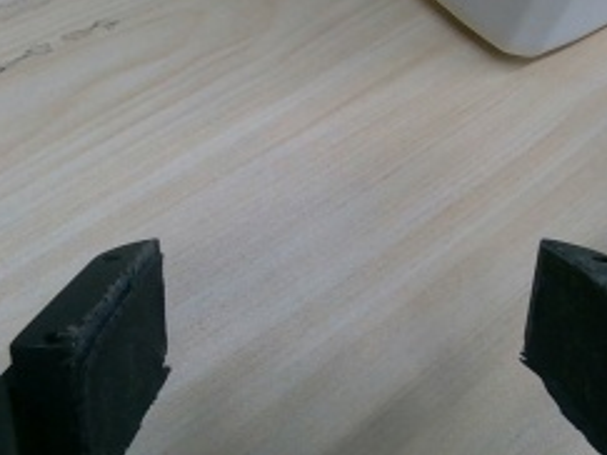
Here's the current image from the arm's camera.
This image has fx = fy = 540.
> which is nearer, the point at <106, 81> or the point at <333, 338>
The point at <333, 338> is in front.
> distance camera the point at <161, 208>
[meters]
Close to 0.146 meters.
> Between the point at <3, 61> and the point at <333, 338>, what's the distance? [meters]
Approximately 0.134 meters.
